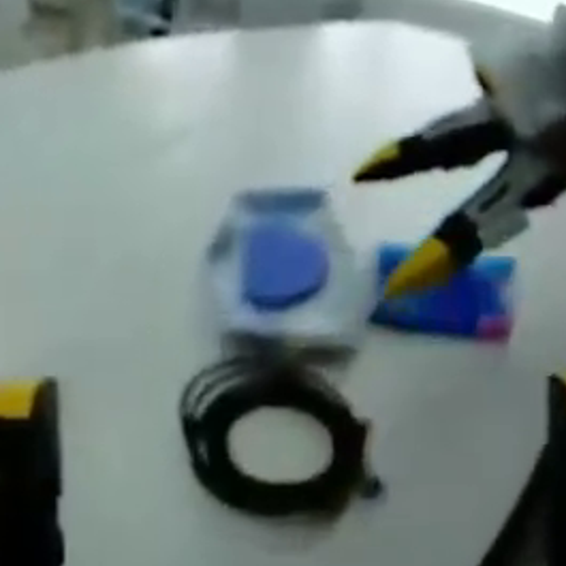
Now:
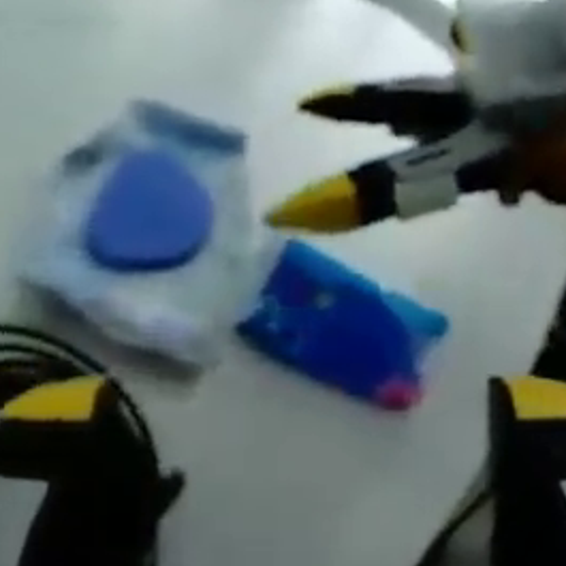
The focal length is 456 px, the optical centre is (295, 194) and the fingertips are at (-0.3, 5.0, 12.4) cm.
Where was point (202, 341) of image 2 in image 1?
[350, 332]
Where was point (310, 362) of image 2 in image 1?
[426, 324]
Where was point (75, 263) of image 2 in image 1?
[250, 313]
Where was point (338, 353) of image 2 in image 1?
[443, 313]
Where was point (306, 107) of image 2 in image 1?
[364, 176]
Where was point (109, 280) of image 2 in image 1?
[278, 315]
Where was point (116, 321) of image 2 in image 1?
[292, 338]
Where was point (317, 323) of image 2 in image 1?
[423, 298]
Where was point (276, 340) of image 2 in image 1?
[398, 317]
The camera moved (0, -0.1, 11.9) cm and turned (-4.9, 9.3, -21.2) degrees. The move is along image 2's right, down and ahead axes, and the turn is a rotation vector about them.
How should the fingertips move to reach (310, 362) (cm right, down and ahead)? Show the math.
Same point in image 1: (426, 324)
Lens distortion: too large to triangulate
Estimated depth ≈ 25.5 cm
Right of the camera ≈ 0.9 cm
Down from the camera ≈ 9.9 cm
From the fingertips = (right, down, depth) - fingertips = (0.9, 9.9, 25.5) - (-0.3, 5.0, 12.4) = (1.2, 4.9, 13.1) cm
Between the fingers? no
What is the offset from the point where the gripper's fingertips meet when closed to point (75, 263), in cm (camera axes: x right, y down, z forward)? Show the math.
Same point in image 1: (250, 313)
Lens distortion: too large to triangulate
Estimated depth ≈ 21.7 cm
Right of the camera ≈ -11.5 cm
Down from the camera ≈ 3.6 cm
From the fingertips = (right, down, depth) - fingertips = (-11.5, 3.6, 21.7) - (-0.3, 5.0, 12.4) = (-11.2, -1.4, 9.3) cm
Between the fingers? no
